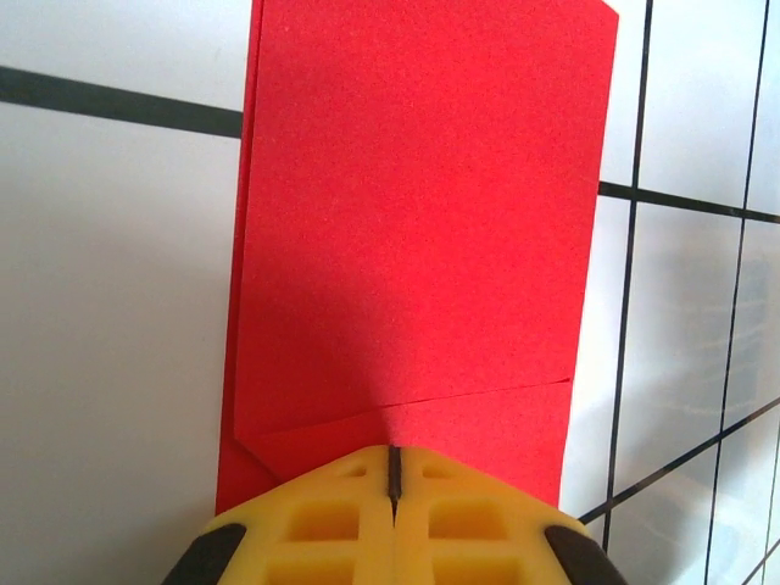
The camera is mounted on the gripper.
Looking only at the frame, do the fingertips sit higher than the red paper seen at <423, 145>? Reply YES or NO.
NO.
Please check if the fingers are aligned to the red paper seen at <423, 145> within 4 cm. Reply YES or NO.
NO
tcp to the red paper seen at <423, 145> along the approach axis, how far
Estimated 2.8 cm.
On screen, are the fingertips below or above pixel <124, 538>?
In the frame, the fingertips are above pixel <124, 538>.
